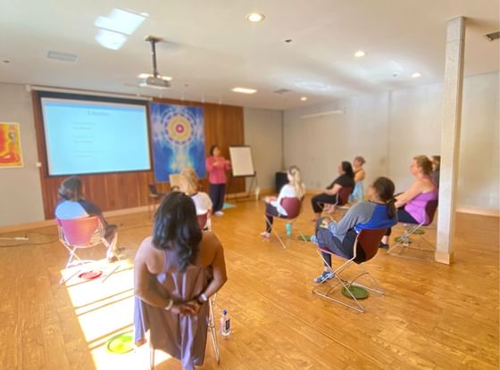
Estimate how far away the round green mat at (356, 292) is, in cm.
275.8
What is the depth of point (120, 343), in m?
2.102
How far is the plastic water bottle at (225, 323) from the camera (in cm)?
215.4
